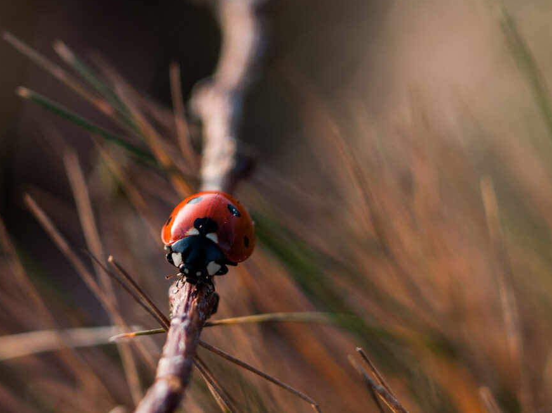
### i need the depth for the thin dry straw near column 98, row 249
around 57 millimeters

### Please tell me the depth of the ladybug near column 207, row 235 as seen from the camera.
around 49 millimeters

